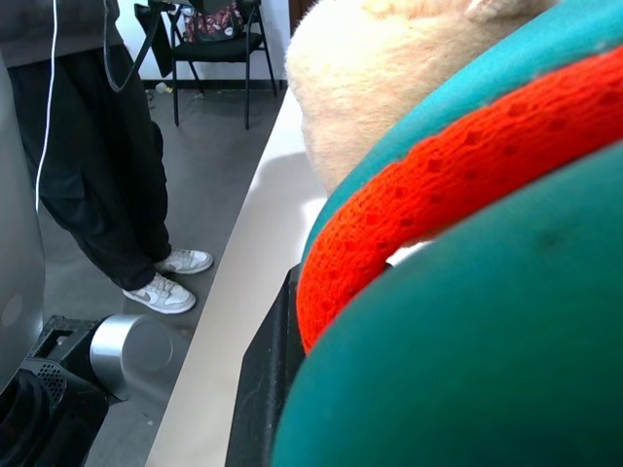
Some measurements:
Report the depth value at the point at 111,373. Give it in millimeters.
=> 392 millimeters.
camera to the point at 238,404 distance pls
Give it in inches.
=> 2.8 inches.
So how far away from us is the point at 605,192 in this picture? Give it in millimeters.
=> 46 millimeters.
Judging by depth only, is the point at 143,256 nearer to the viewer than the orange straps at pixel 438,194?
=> No.
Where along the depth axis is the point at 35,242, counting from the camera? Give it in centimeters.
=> 22.4 centimeters.
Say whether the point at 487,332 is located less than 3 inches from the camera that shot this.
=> Yes.
